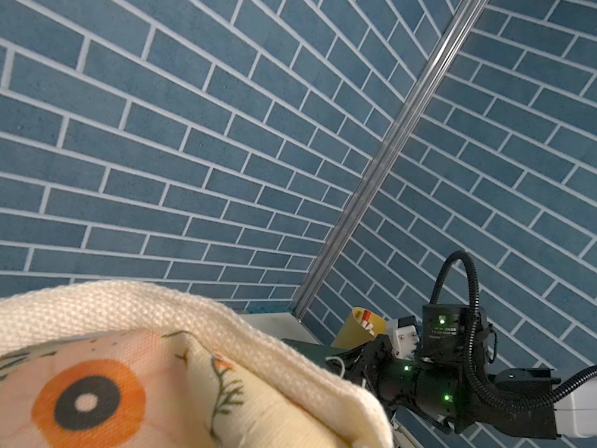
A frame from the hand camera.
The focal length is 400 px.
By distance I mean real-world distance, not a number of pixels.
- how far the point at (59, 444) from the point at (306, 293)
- 91.8 centimeters
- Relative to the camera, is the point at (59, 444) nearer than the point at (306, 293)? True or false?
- true
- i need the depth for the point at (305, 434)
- 8.9 centimeters
